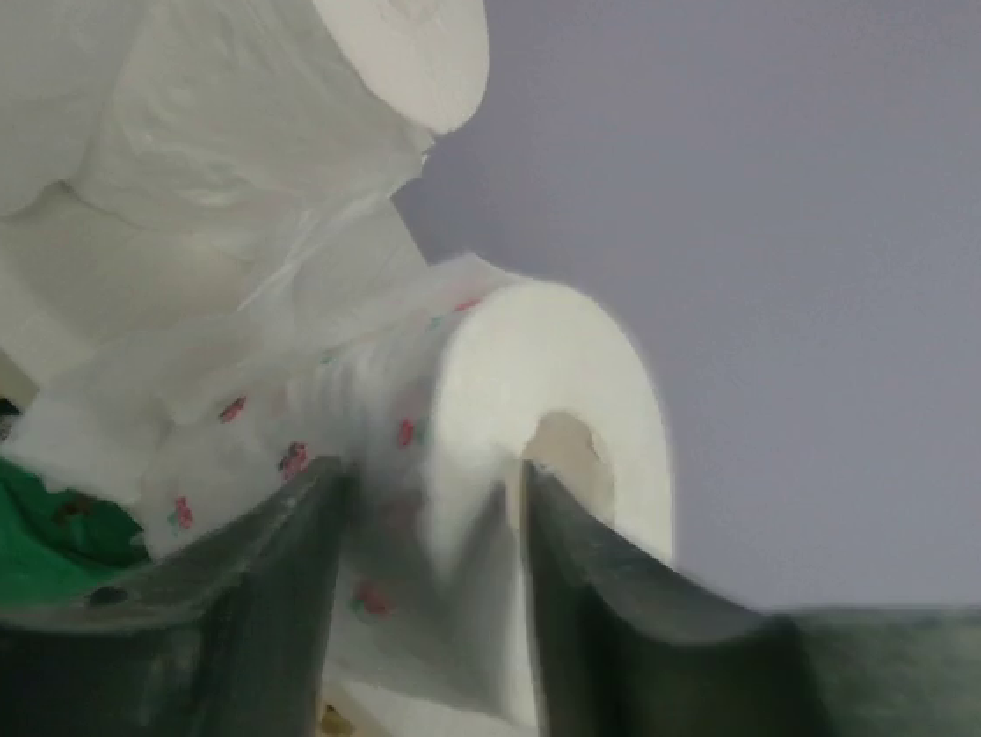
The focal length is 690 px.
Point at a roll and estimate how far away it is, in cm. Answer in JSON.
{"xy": [283, 94], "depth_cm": 15.6}
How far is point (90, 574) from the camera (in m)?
0.315
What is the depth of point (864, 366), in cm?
38.9
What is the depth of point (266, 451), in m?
0.161
